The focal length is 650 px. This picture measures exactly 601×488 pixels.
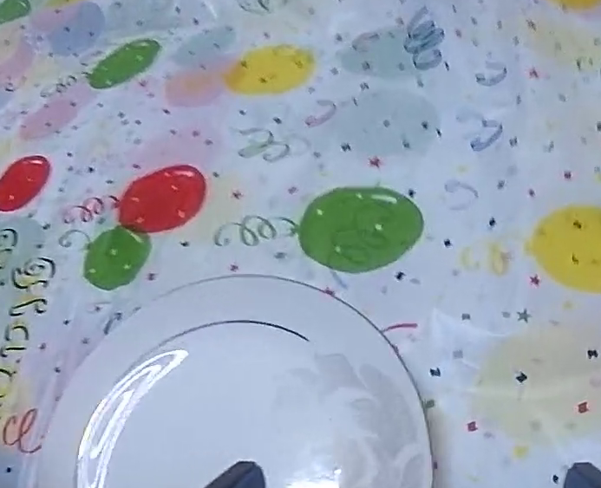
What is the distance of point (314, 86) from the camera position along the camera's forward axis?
0.324 m

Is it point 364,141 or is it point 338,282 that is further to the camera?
point 364,141

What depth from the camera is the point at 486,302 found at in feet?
0.747

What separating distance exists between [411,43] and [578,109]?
0.315 ft

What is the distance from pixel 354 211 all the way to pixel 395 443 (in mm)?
102

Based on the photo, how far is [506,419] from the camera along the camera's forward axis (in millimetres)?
202

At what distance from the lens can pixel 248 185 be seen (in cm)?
29.7

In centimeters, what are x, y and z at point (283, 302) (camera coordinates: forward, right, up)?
(25.4, -0.7, -2.3)

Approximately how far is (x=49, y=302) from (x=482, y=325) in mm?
201

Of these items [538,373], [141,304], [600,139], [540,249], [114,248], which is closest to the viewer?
[538,373]

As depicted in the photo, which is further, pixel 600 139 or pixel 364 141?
pixel 364 141

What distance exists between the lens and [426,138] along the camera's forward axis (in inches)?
11.11

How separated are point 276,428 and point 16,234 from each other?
199mm

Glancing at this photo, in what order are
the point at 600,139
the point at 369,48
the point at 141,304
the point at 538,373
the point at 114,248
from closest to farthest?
1. the point at 538,373
2. the point at 600,139
3. the point at 141,304
4. the point at 114,248
5. the point at 369,48

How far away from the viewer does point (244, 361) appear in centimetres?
24.5

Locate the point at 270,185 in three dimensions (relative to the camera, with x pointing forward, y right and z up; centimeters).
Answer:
(29.3, -1.4, 2.6)

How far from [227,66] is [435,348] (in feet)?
0.693

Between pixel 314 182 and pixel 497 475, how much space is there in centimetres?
14.9

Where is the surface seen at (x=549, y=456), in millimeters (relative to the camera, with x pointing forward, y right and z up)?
(191, 80, -69)

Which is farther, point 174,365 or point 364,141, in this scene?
point 364,141

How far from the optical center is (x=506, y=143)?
26.7 centimetres

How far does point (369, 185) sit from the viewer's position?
27.6cm

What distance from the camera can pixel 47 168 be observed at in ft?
1.181
